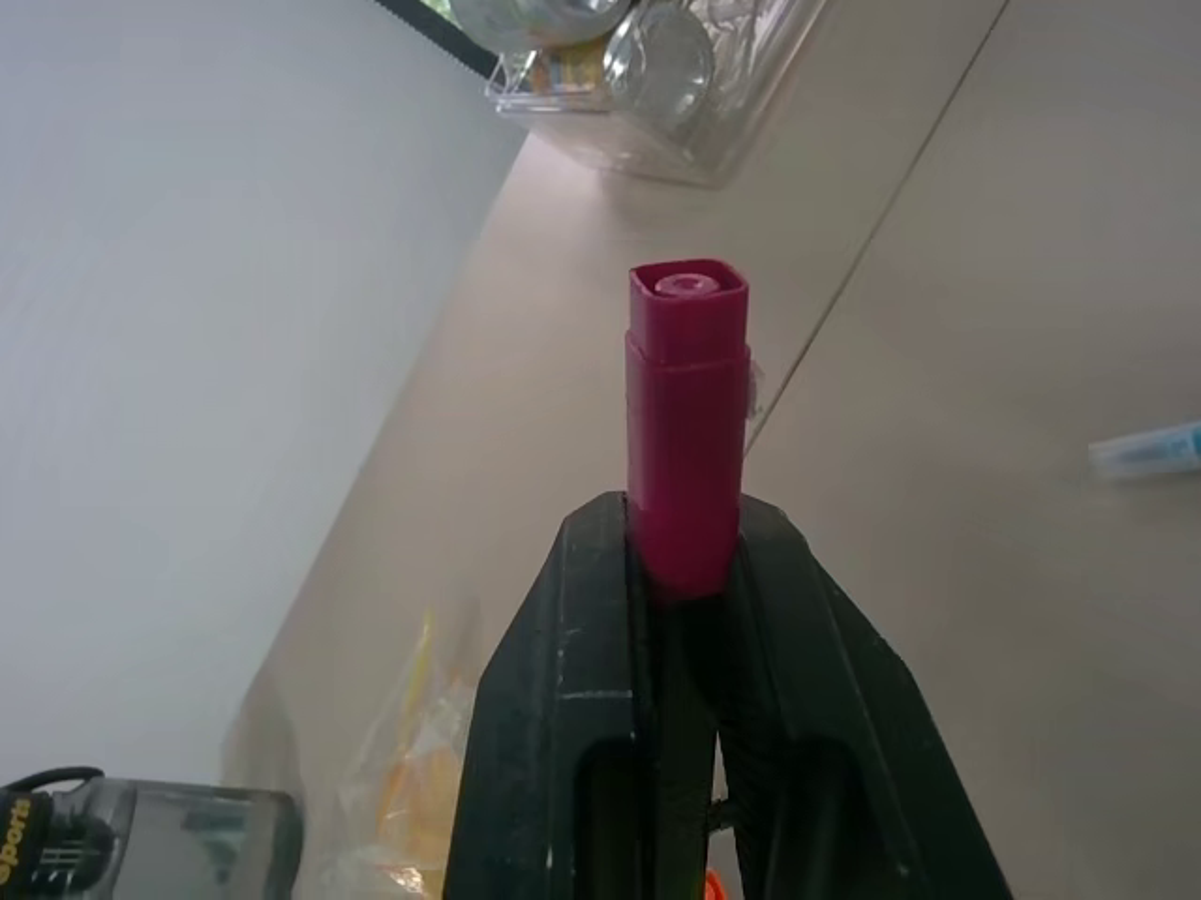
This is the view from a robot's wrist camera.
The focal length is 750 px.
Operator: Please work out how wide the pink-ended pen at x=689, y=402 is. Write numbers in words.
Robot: One centimetre.
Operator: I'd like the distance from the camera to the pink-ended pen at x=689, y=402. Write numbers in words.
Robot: Seven centimetres.
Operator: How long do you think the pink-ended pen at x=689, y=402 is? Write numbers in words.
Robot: Three centimetres.
